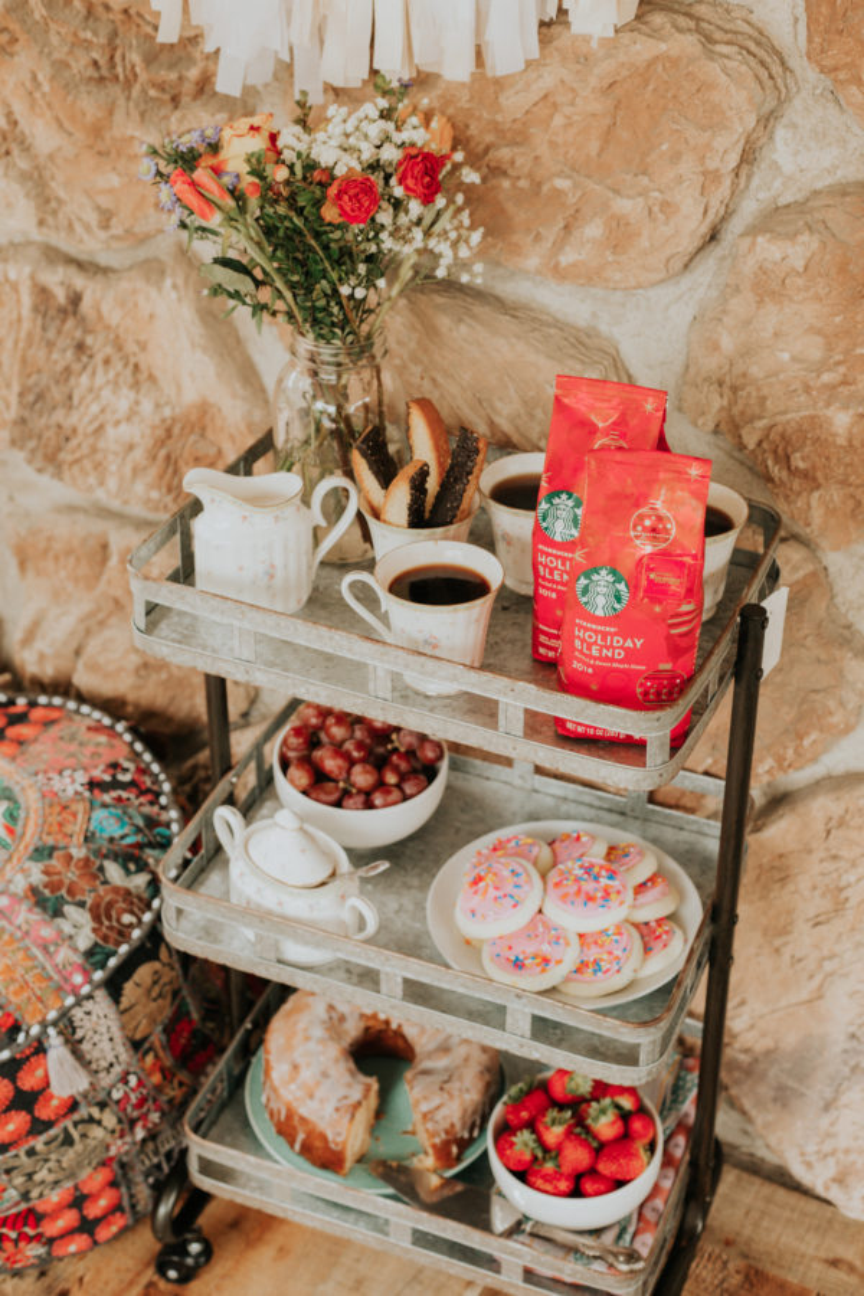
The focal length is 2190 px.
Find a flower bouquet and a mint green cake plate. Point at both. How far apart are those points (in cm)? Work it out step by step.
Flower bouquet: pixel (323, 246), depth ≈ 189.5 cm
Mint green cake plate: pixel (382, 1128), depth ≈ 225.1 cm
Difference in the image plane ≈ 84.1 cm
Depth difference = 225.1 - 189.5 = 35.6 cm
Total distance = √(difference in the image plane² + depth difference²) = √(84.1² + 35.6²) = 91.3 cm
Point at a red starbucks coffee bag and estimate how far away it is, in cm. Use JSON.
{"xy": [634, 586], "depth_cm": 177.8}
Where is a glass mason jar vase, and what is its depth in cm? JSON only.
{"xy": [327, 418], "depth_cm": 199.4}
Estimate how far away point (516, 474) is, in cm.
202.0
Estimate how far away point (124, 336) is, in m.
2.292
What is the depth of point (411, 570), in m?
1.903
